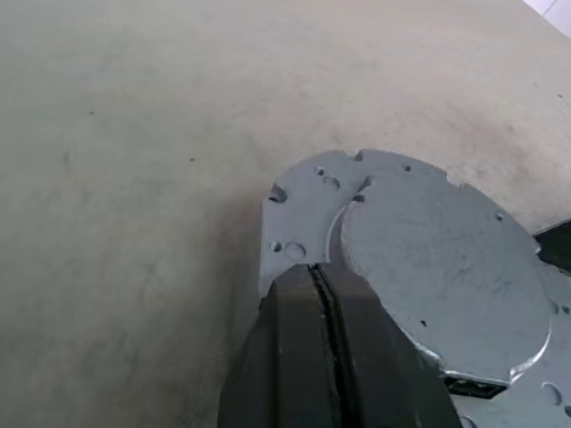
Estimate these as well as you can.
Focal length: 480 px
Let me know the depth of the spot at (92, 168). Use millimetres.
151 millimetres
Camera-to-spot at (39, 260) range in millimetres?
122 millimetres
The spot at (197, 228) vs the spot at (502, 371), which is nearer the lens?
The spot at (502, 371)
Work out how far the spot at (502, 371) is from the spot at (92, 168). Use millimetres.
127 millimetres
